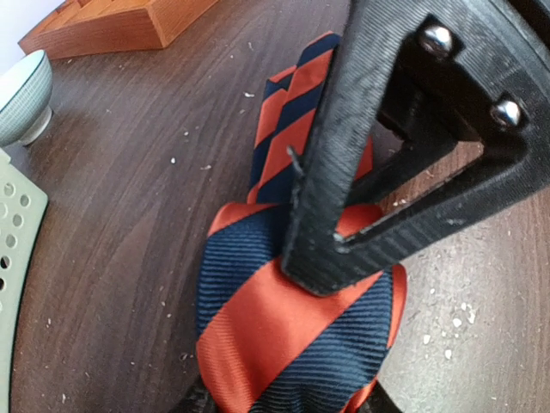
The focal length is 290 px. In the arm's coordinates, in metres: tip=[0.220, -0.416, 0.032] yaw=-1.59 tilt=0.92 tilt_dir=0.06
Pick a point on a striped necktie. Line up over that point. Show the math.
Striped necktie: at (281, 348)
Spot straight below the gripper: (285, 362)
Gap right in the image ≈ 0.003 m
Gap up in the image ≈ 0.004 m
Image right, in the arm's axes = (cos(yaw), sin(yaw)) = (cos(-1.59), sin(-1.59)) = (-0.019, -1.000)
Image up, in the arm's axes = (-sin(yaw), cos(yaw)) = (1.000, -0.019)
Move = gap right * image right + gap up * image up = 0.003 * (-0.019, -1.000) + 0.004 * (1.000, -0.019) = (0.004, -0.003) m
Goal = tip + move = (0.220, -0.416) + (0.004, -0.003) = (0.224, -0.419) m
Distance to move = sqrt(0.004^2 + (-0.003)^2) = 0.005 m
Lined up to begin with (within 0.02 m)? 0.005 < 0.02, so yes
